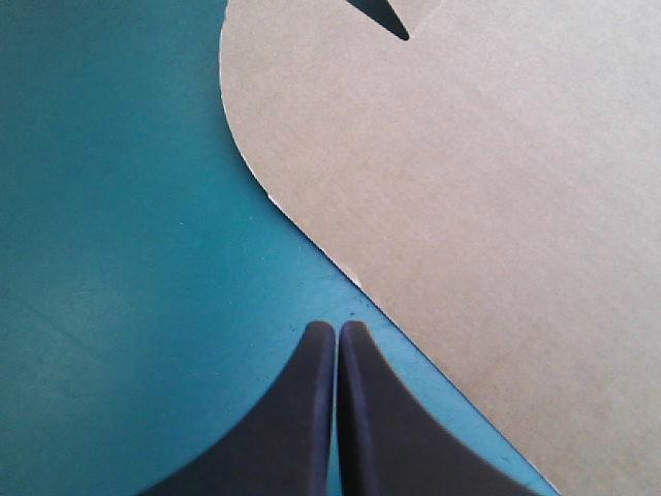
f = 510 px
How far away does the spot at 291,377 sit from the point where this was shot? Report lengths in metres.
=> 0.092 m.
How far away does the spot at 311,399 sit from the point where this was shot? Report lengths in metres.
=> 0.084 m.
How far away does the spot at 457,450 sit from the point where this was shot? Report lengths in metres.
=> 0.071 m.
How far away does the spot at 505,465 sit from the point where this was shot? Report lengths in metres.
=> 0.198 m.
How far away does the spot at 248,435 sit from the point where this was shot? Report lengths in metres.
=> 0.073 m.
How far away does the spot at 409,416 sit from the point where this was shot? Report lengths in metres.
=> 0.080 m.
